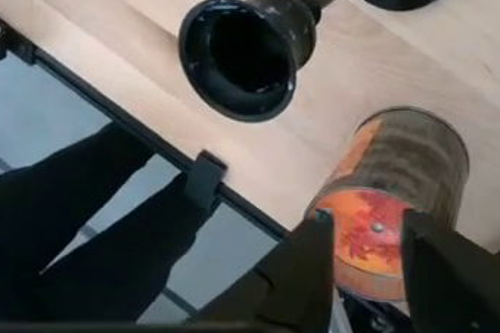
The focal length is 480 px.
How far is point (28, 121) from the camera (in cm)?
220.4
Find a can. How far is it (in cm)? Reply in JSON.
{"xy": [401, 171], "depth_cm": 24.0}
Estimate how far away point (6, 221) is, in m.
0.740
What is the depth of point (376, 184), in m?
0.238
